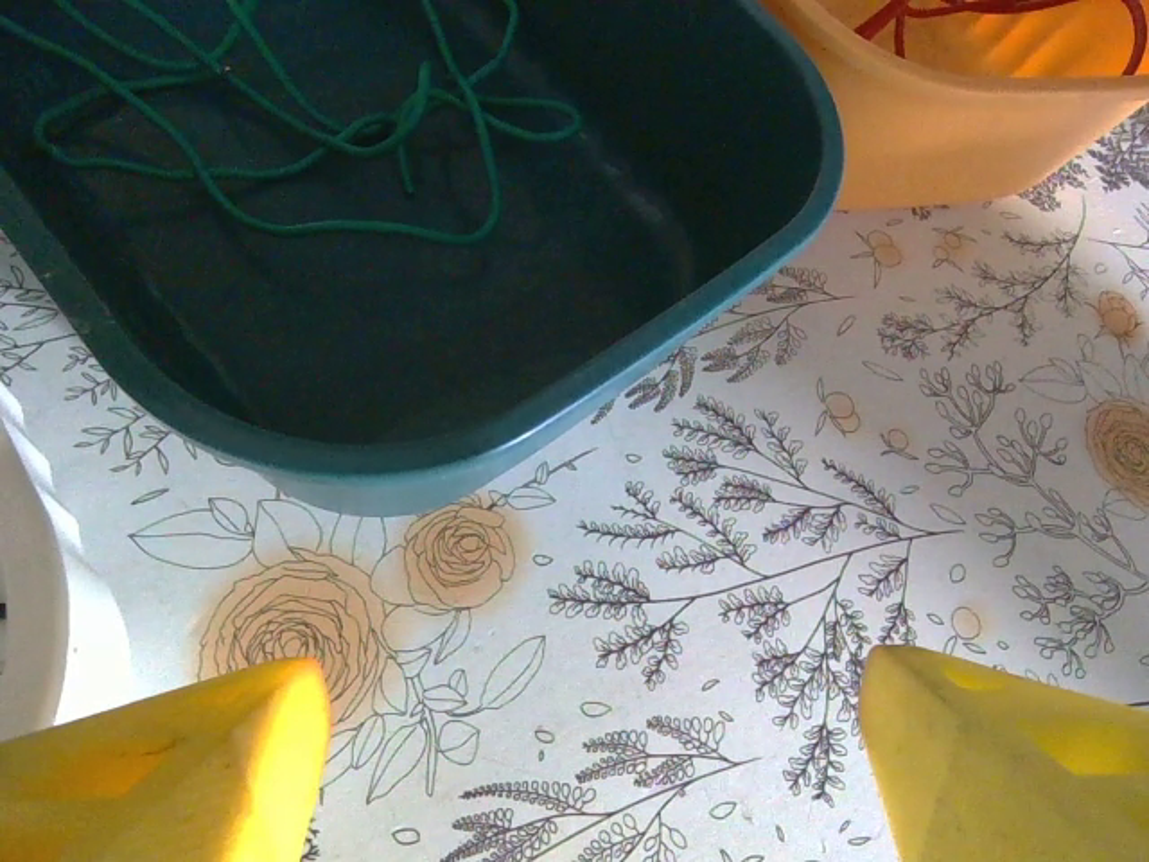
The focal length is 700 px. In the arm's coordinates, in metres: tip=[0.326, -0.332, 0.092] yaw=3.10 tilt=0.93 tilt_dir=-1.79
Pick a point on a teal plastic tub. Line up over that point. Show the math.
Teal plastic tub: at (381, 372)
Going straight down, the gripper lands at: (519, 722)
Gap right in the picture ≈ -0.039 m
Gap up in the picture ≈ 0.082 m
Picture right, in the arm's axes = (cos(yaw), sin(yaw)) = (cos(3.10), sin(3.10)) = (-0.999, 0.042)
Picture up, in the arm's axes = (-sin(yaw), cos(yaw)) = (-0.042, -0.999)
Move = gap right × picture right + gap up × picture up = -0.039 × (-0.999, 0.042) + 0.082 × (-0.042, -0.999) = (0.036, -0.084) m
Goal = tip + move = (0.326, -0.332) + (0.036, -0.084) = (0.362, -0.416) m
Length of the move = √(0.036² + (-0.084)²) = 0.091 m
Lined up to begin with (within 0.02 m)? 0.091 ≥ 0.02, so no
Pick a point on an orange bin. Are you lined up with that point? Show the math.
Orange bin: at (995, 99)
Going straight down, the gripper lands at: (519, 722)
Gap right in the picture ≈ 0.111 m
Gap up in the picture ≈ 0.148 m
Picture right, in the arm's axes = (cos(yaw), sin(yaw)) = (cos(3.10), sin(3.10)) = (-0.999, 0.042)
Picture up, in the arm's axes = (-sin(yaw), cos(yaw)) = (-0.042, -0.999)
Move = gap right × picture right + gap up × picture up = 0.111 × (-0.999, 0.042) + 0.148 × (-0.042, -0.999) = (-0.117, -0.143) m
Goal = tip + move = (0.326, -0.332) + (-0.117, -0.143) = (0.209, -0.475) m
Length of the move = √((-0.117)² + (-0.143)²) = 0.185 m
Lined up (within 0.02 m)? 0.185 ≥ 0.02, so no
